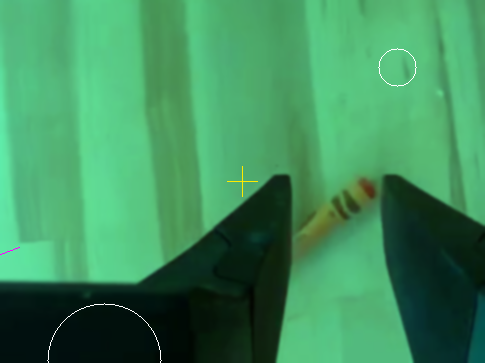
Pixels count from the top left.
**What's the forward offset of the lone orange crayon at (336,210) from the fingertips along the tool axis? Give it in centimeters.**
3.0 cm

